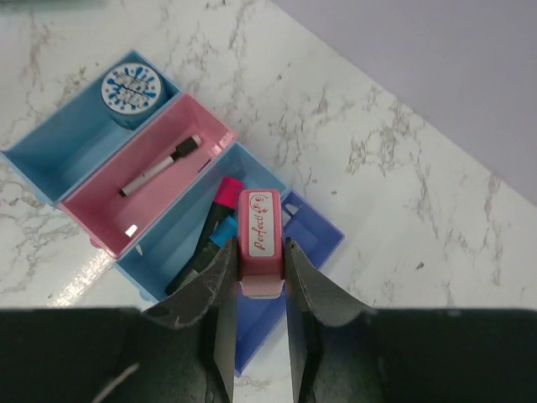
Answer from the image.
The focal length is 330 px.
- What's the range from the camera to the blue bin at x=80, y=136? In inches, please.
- 14.4 in
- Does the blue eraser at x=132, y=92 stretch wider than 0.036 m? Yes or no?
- yes
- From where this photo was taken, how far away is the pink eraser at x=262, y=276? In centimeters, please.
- 13.7 cm
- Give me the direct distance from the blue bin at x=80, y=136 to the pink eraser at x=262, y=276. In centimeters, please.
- 32.7 cm
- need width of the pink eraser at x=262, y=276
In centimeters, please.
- 1.7 cm
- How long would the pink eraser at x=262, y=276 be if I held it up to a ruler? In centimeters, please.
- 4.9 cm
